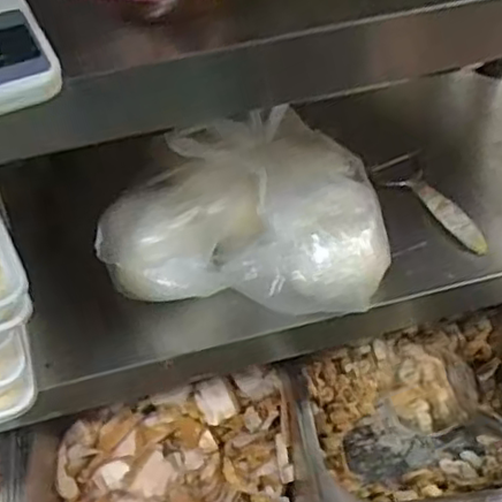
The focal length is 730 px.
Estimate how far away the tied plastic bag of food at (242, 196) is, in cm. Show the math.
Endpoints: (94, 240), (389, 240)
Real span ≈ 24.3 cm
Span in the image = 389 − 94 = 295 px
Distance from the camera = focal length × real span / span in the image = 730 × 24.3 / 295 = 60.1 cm
